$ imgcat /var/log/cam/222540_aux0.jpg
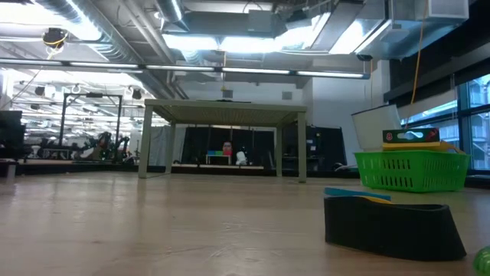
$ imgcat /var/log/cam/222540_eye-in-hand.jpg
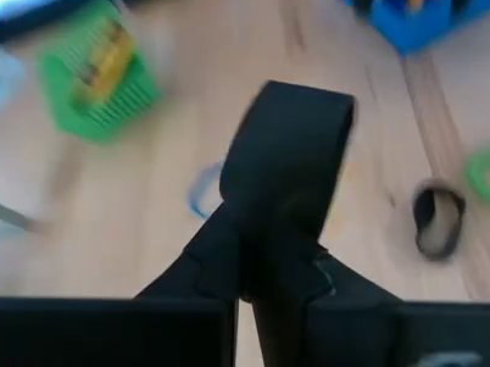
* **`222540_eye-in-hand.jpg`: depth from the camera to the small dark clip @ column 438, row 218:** 265 mm
